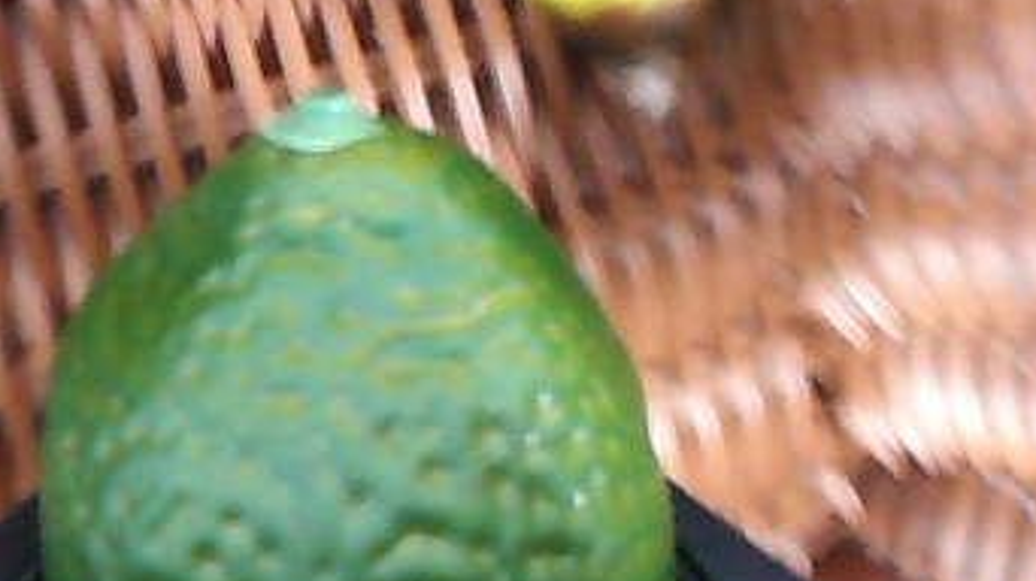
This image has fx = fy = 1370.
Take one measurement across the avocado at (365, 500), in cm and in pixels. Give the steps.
Actual size ≈ 4.3 cm
Opposite edges: (40, 500), (667, 500)
Size in pixels = 667 - 40 = 627 px
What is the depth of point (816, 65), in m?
0.141
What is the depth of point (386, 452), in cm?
8.4
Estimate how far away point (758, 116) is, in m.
0.150
